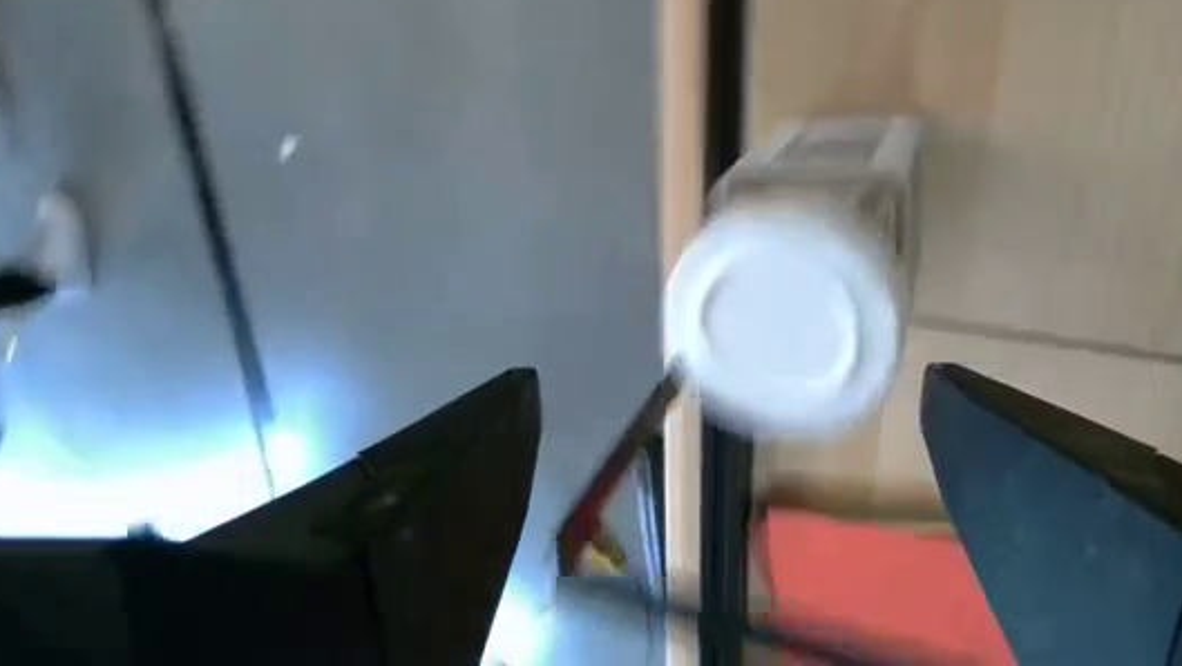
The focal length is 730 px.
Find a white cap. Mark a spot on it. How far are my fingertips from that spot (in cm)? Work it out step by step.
Where the fingertips would meet: at (735, 397), depth ≈ 11.0 cm
White cap: at (785, 298), depth ≈ 12.5 cm
Ahead = object depth - fingertip depth = 12.5 - 11.0 = 1.5 cm
Right of the fingertips ≈ 1.0 cm
Down from the fingertips ≈ -1.4 cm
Straight-line distance = √(ahead² + right² + down²) = √(1.5² + 1.0² + (-1.4)²) = 2.3 cm
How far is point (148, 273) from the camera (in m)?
1.50
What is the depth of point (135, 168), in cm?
139.9
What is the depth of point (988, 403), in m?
0.09
